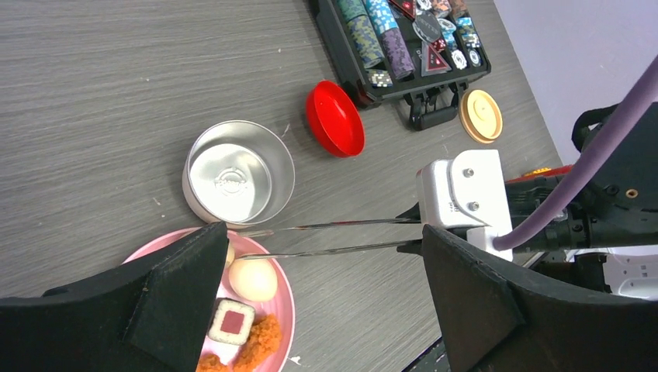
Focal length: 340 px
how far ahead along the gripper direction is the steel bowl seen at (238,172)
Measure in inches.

Approximately 7.7 inches.

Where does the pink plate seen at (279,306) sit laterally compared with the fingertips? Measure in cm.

Should be 5.5 centimetres left.

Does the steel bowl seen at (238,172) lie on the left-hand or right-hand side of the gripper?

I'd say left.

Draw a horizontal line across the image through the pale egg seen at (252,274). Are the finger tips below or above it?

In the image, the finger tips are above the pale egg seen at (252,274).

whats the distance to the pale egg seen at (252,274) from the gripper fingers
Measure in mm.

Looks like 236 millimetres.

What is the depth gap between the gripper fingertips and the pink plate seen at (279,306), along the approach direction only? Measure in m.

Roughly 0.064 metres ahead of the tips.

